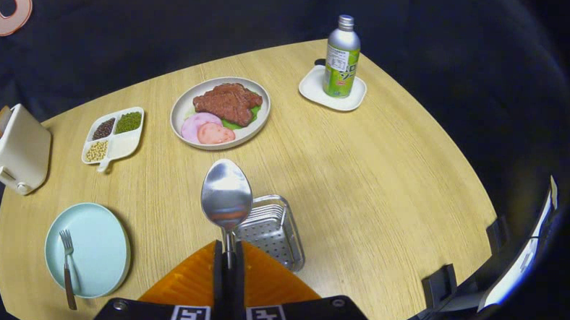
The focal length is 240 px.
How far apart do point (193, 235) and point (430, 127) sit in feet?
1.613

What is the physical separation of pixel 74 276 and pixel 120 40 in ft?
2.310

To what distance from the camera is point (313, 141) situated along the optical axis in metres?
0.410

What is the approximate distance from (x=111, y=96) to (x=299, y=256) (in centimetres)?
68.9

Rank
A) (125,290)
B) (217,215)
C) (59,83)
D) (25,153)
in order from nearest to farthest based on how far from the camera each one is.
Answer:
(217,215), (125,290), (25,153), (59,83)

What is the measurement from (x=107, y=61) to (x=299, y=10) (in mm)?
621

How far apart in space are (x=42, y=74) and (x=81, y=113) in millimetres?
291

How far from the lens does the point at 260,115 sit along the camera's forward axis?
1.448ft

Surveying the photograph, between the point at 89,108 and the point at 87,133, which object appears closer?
the point at 87,133

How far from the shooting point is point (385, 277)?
0.888 ft

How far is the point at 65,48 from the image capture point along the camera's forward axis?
40.5 cm

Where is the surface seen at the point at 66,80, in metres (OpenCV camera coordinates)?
(-0.730, -0.314, 0.506)

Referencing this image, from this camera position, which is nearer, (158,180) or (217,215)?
(217,215)

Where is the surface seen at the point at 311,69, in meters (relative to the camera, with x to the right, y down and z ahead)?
(0.074, -0.248, 0.539)

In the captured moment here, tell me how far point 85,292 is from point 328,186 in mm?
449

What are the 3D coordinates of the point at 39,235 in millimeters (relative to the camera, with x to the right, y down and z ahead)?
(-499, 208, 269)

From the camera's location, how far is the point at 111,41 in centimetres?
46.6

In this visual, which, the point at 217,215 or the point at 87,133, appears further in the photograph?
the point at 87,133

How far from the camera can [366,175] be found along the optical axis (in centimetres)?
36.6

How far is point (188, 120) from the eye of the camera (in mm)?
429

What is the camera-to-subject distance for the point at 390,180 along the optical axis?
0.358 m

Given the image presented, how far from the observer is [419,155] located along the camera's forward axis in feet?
1.256

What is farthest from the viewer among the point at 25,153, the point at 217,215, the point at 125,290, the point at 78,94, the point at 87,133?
the point at 78,94
